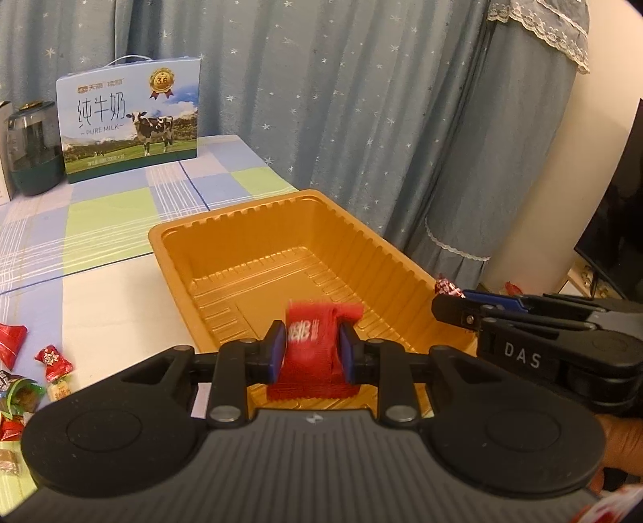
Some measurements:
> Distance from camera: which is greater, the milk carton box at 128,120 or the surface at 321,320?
the milk carton box at 128,120
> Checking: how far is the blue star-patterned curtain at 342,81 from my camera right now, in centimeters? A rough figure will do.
Roughly 87 centimeters.
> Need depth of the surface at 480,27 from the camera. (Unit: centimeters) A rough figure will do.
80 centimeters.
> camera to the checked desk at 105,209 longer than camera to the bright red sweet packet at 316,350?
Yes.
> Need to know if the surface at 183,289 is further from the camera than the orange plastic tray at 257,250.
No.
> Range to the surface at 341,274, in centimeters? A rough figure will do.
35 centimeters, roughly.
